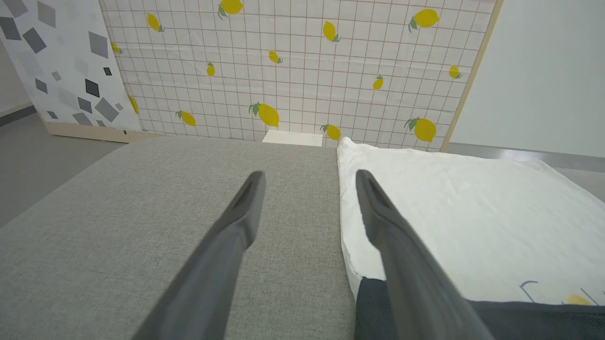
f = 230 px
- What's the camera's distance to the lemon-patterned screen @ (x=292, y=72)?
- Around 819 millimetres.
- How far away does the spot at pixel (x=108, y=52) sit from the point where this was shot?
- The depth is 849 millimetres.
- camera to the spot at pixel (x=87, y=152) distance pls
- Maybe 1029 millimetres.
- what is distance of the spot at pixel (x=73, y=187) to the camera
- Its depth is about 305 millimetres.
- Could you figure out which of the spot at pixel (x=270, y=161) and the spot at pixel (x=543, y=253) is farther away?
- The spot at pixel (x=270, y=161) sits farther back.
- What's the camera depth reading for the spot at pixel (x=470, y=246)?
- The camera is 226 millimetres from the spot at pixel (x=470, y=246).
